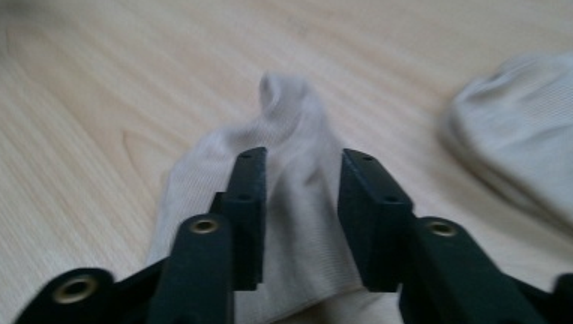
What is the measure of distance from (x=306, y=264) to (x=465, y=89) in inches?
4.44

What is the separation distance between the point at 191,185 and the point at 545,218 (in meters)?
0.126

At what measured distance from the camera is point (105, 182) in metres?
0.132

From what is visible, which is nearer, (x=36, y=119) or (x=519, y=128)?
(x=519, y=128)

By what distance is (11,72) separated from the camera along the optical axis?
170mm

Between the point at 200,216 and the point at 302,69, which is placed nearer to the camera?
the point at 200,216

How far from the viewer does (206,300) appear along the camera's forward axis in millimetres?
50

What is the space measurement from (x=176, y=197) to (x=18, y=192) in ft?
0.229

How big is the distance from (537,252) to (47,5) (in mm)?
287

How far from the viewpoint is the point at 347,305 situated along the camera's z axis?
0.321 ft

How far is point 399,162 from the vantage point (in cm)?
13.5

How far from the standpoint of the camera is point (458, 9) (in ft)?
0.620

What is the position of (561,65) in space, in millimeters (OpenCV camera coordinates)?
(120, -42, 146)

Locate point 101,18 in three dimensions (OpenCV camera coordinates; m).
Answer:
(-0.112, -0.087, 0.193)

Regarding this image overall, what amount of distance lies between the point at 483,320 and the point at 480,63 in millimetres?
156

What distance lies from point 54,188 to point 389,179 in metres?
0.131

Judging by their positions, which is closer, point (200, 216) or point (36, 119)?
point (200, 216)

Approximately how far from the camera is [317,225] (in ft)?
0.330

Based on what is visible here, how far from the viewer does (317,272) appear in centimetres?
9.4

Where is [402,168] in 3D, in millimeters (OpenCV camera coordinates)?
(47, 3, 133)

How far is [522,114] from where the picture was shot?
0.133 metres

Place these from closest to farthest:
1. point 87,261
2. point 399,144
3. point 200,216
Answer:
point 200,216
point 87,261
point 399,144

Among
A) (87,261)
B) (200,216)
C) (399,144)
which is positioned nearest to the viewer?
(200,216)
